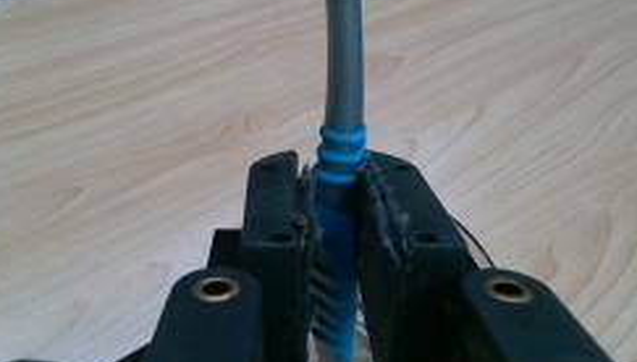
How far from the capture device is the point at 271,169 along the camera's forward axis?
109mm

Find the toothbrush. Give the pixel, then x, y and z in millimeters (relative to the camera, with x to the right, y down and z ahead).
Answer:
(342, 221), at (4, 7, 105)

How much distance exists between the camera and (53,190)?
11.20 inches

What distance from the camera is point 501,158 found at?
356mm

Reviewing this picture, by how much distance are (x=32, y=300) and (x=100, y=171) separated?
0.078 metres

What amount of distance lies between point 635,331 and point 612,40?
0.256m

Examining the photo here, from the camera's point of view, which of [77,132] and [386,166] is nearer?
[386,166]

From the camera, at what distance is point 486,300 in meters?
0.072

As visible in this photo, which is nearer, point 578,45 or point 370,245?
point 370,245

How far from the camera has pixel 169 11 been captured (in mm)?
388

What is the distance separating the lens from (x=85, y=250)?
0.267 meters

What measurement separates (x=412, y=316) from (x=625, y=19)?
0.491 m

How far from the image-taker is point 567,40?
44.9 cm

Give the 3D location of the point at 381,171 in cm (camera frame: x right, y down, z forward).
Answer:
(1.1, -0.2, 10.2)

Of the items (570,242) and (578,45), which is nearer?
(570,242)

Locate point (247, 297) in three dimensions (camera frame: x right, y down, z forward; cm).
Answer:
(-0.9, 1.5, 7.1)

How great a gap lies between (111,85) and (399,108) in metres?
0.180

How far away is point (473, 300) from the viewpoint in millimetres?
72
